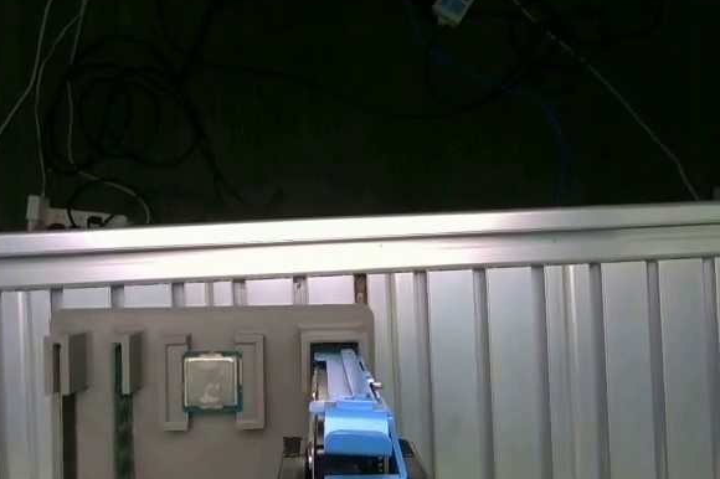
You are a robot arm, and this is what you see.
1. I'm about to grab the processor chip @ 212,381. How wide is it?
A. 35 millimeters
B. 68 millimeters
A
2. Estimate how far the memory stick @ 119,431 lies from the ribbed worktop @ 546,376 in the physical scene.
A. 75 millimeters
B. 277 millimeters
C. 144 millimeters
B
